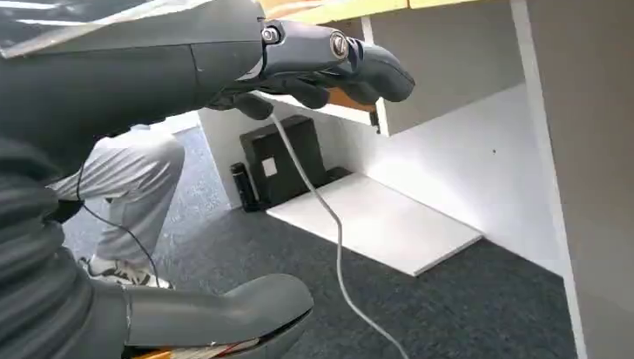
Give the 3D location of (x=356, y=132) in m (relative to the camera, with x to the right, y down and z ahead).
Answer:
(0.166, -0.197, 1.609)

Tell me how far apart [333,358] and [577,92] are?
28.08 inches

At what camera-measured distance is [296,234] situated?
1392mm

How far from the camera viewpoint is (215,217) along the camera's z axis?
1.664m

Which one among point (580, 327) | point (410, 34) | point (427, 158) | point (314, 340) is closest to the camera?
point (410, 34)

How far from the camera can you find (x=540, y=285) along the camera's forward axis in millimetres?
929

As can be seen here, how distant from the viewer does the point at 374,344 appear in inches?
33.66

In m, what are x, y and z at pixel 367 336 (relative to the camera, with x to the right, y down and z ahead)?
(0.116, 0.366, 0.882)

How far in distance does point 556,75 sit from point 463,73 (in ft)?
0.271

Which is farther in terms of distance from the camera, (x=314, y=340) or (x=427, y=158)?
(x=427, y=158)

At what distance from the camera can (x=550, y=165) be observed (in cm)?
38.8

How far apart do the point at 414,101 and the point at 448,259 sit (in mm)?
809

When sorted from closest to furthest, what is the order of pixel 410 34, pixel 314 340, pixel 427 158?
pixel 410 34 < pixel 314 340 < pixel 427 158

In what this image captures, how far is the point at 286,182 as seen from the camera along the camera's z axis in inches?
68.10

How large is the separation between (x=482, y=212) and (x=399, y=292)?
1.175 feet

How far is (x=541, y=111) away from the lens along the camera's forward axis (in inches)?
14.01

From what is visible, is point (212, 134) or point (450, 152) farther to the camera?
point (212, 134)

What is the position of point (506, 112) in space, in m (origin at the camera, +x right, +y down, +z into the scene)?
(0.457, -0.161, 0.920)

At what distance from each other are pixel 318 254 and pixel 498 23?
0.958 m

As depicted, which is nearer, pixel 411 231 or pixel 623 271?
pixel 623 271

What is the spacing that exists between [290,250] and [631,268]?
933 millimetres

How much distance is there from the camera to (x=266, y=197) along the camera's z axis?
172.3 cm

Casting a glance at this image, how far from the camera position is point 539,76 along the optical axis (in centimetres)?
33.7
